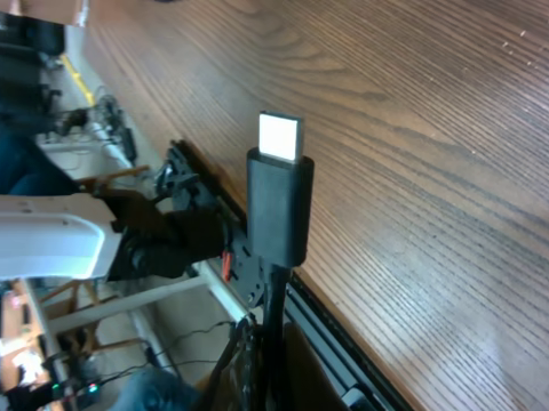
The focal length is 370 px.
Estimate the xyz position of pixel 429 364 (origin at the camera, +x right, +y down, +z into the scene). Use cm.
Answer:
(13.2, 13.6, 31.3)

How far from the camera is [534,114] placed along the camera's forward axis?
23.7 centimetres

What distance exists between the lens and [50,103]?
3.406 metres

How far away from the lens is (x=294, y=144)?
7.3 cm

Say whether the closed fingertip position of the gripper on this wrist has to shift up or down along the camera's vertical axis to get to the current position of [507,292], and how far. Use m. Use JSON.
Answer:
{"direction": "down", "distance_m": 0.028}

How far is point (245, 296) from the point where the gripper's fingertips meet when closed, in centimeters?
35.2

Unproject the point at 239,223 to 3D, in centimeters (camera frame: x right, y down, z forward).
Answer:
(-4.0, 2.0, 42.9)

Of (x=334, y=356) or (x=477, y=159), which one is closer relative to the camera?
(x=477, y=159)

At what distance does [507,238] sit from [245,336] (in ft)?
0.806

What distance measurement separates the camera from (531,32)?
0.761 feet

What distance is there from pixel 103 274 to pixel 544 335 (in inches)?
13.57

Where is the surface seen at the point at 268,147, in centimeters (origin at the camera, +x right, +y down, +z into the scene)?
(-0.1, -1.2, 7.7)

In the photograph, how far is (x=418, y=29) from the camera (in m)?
0.281

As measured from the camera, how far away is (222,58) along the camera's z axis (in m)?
0.444

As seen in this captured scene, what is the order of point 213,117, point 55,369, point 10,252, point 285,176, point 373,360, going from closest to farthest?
point 285,176
point 10,252
point 373,360
point 213,117
point 55,369

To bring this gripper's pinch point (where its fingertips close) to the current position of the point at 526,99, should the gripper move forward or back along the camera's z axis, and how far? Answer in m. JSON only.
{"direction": "forward", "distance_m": 0.143}

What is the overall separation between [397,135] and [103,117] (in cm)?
300.3

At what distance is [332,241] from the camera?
0.367 metres

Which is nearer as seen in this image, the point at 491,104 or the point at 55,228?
the point at 491,104

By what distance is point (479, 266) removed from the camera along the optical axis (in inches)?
10.78

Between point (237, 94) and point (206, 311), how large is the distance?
6.551 ft

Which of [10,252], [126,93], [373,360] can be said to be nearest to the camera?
[10,252]

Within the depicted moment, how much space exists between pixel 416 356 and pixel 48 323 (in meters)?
1.543

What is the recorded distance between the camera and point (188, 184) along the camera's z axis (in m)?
0.482

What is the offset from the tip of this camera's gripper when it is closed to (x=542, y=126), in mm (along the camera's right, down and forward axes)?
(172, -86, 140)

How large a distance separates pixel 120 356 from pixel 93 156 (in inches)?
64.53
